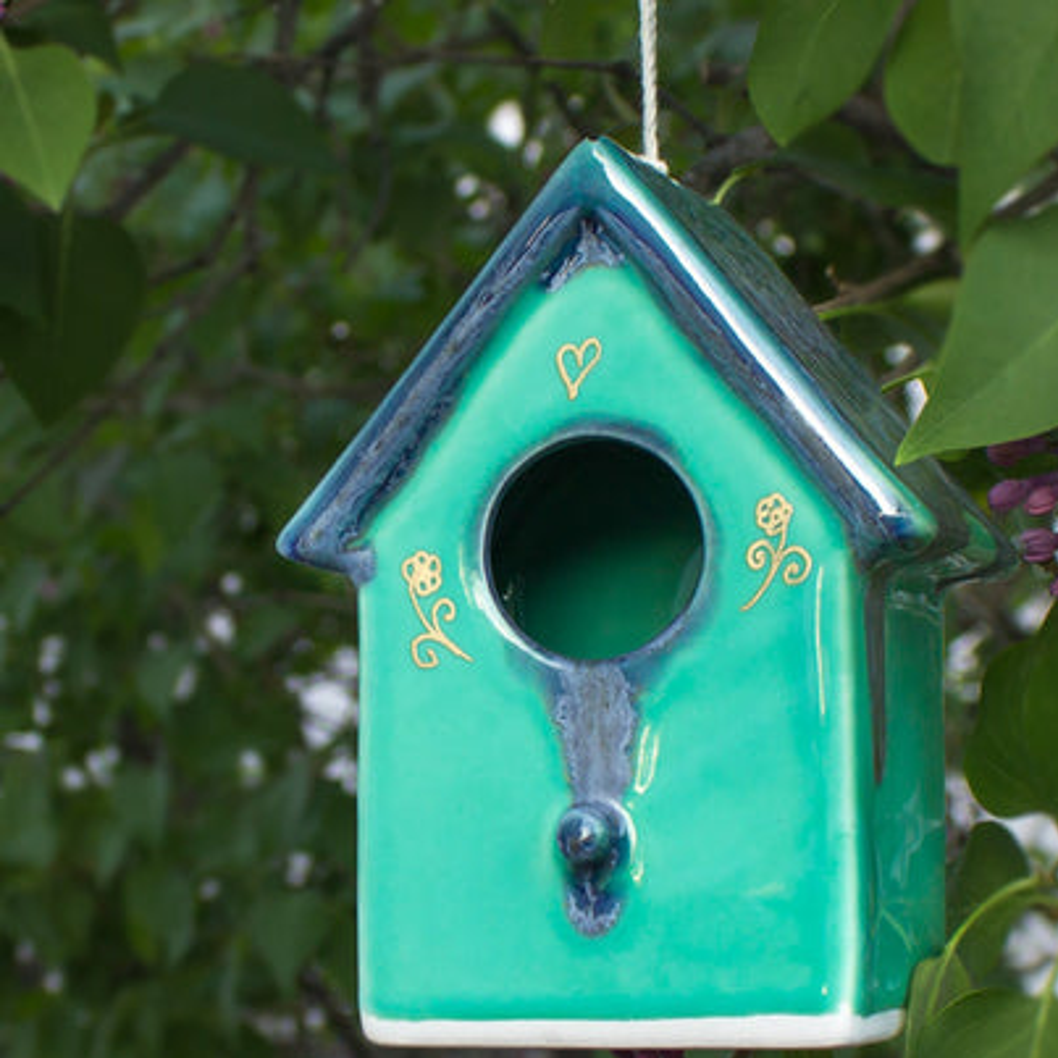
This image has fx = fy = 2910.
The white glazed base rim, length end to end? about 0.10 m
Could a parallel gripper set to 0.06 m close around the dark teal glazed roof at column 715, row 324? no
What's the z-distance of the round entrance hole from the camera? about 0.64 m
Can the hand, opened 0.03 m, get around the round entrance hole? no
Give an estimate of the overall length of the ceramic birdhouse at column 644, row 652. about 0.18 m
